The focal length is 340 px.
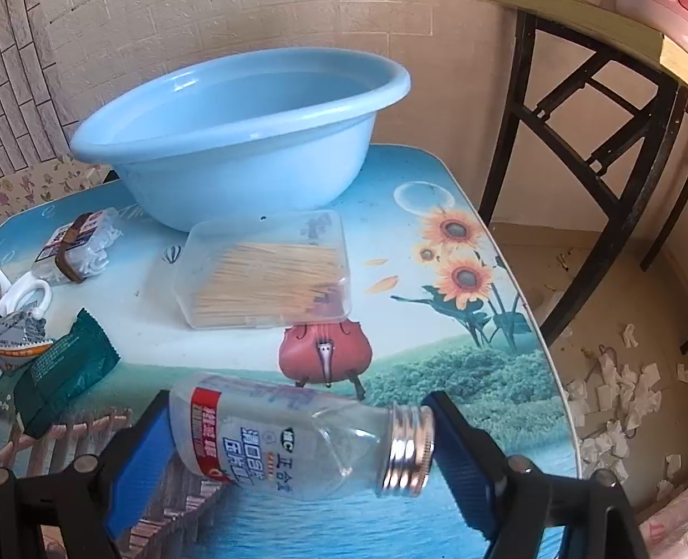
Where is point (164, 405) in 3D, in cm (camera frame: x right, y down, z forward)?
(-5.5, 3.9, 9.0)

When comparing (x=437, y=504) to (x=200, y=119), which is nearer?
(x=437, y=504)

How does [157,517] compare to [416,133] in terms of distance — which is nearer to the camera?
[157,517]

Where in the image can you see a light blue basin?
(240, 148)

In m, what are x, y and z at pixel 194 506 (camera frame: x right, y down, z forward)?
(-0.061, 0.096, 0.110)

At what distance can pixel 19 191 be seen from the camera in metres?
0.733

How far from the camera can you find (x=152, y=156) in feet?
0.434

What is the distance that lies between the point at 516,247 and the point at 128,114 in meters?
1.102

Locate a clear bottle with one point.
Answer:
(285, 436)

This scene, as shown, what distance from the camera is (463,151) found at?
0.794 m

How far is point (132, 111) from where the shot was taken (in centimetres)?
24.2

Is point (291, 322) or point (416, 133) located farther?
point (416, 133)

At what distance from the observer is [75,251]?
0.180 meters

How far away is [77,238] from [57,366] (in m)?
0.100

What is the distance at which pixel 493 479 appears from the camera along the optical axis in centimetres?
6.5

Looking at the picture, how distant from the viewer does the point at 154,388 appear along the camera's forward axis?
0.488 ft

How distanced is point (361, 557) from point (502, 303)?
6.06 inches

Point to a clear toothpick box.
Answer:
[268,270]

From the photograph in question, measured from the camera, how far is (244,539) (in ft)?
0.338

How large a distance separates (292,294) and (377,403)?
0.073 meters
